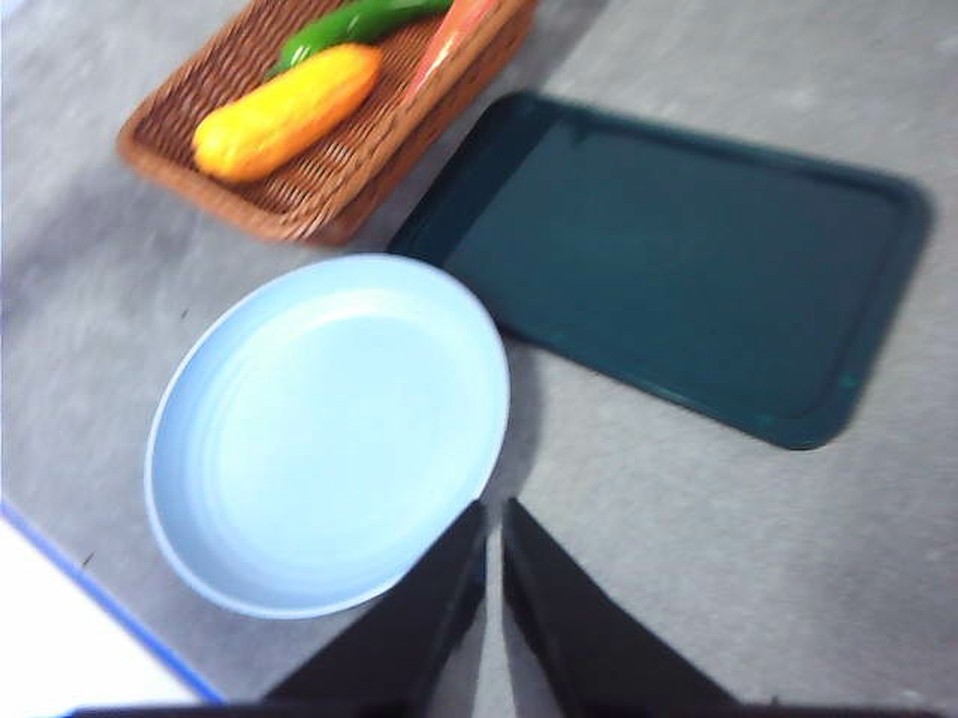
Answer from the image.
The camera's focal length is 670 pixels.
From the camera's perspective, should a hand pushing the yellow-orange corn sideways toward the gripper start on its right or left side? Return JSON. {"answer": "left"}
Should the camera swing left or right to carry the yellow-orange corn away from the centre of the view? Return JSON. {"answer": "right"}
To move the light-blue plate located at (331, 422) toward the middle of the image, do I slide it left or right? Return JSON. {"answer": "right"}
